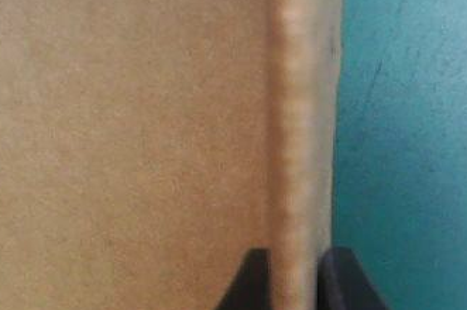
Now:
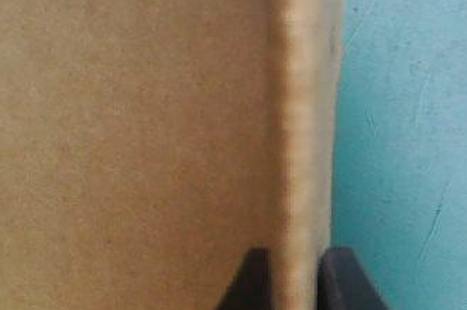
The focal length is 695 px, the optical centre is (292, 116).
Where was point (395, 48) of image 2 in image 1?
out of view
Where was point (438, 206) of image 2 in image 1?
out of view
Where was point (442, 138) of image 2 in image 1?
out of view
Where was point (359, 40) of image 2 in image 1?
out of view
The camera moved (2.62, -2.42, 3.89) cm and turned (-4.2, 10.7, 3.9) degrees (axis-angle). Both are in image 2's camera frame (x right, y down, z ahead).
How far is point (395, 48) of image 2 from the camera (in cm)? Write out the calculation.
In image 1: out of view, so can't triangulate
Depth: about 34.2 cm
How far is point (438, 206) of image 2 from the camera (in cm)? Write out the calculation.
In image 1: out of view, so can't triangulate
Depth: about 33.1 cm
